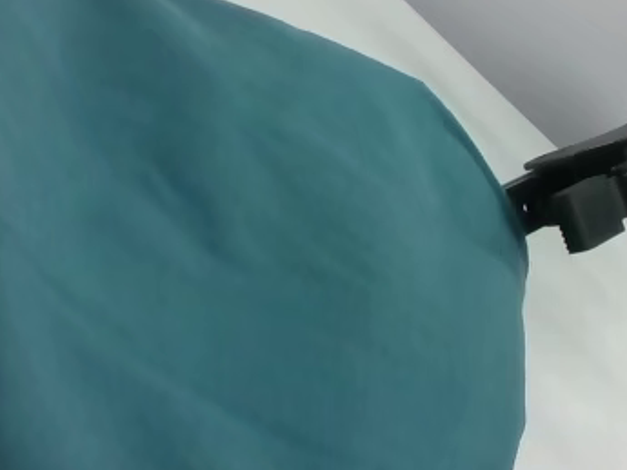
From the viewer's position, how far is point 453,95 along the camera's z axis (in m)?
0.653

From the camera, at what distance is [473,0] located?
0.755 metres

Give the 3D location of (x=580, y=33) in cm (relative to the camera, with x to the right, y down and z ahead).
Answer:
(17.6, -13.3, 74.4)

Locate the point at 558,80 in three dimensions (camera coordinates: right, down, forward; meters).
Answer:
(0.165, -0.104, 0.757)

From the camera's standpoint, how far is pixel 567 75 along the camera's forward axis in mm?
755

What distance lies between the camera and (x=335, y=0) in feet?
2.056

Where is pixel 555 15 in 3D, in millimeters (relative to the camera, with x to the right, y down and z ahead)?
(160, -145, 744)

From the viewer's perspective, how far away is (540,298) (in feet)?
1.720

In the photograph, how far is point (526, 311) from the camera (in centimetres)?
50.2

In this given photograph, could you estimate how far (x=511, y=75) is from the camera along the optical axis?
76.5 cm

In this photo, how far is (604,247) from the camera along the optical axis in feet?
2.140

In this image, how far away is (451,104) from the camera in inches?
25.12
